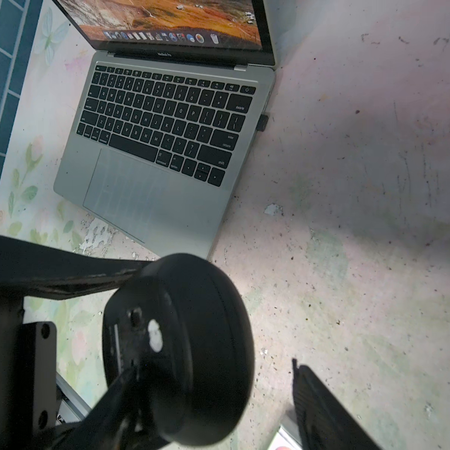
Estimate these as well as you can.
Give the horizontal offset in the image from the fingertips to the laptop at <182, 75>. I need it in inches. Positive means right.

-1.4

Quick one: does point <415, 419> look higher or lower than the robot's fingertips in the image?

lower

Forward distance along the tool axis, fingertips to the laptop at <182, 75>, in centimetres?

28.7

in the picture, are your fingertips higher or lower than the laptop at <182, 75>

lower

